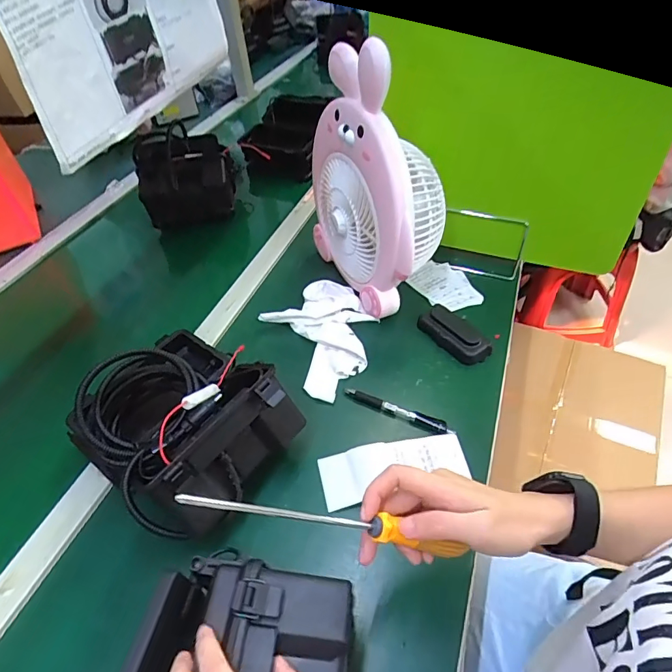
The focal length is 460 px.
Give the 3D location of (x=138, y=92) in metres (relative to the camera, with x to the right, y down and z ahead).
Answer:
(-0.219, -0.269, 0.504)

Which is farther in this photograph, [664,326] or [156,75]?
[664,326]

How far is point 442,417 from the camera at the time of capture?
0.553 m

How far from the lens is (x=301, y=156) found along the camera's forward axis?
3.054 feet

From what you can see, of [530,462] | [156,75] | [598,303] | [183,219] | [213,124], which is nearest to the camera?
[156,75]

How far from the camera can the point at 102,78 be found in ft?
1.519

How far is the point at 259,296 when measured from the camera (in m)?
0.669

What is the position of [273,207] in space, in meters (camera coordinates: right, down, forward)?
(-0.145, -0.299, 1.058)

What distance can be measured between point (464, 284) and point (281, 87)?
1282 millimetres

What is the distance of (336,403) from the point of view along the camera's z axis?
0.579 m

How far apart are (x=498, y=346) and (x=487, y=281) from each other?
0.457 feet

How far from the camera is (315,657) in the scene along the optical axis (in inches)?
12.96

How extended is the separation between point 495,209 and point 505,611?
622 mm

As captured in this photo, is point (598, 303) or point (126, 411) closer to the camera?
point (126, 411)

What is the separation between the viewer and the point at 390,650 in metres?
0.400

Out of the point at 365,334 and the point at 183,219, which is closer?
the point at 365,334

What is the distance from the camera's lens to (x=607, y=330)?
4.504ft

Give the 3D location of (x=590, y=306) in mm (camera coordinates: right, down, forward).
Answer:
(849, -99, 1522)

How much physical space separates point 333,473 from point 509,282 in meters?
0.405

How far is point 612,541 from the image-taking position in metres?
0.369

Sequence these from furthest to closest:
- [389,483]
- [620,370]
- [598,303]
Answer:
1. [598,303]
2. [620,370]
3. [389,483]

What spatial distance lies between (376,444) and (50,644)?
37.2cm

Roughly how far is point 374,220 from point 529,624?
51.9cm
